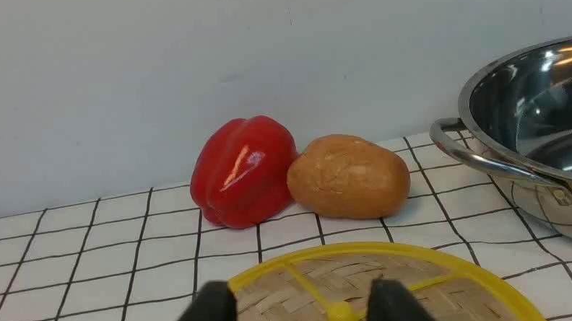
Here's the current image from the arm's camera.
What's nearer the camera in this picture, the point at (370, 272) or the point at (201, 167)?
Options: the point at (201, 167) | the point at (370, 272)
the point at (370, 272)
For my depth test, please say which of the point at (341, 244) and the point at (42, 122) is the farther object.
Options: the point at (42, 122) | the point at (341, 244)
the point at (42, 122)
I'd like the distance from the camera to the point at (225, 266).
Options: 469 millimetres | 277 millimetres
469 millimetres
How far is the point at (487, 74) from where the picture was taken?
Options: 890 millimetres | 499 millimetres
499 millimetres
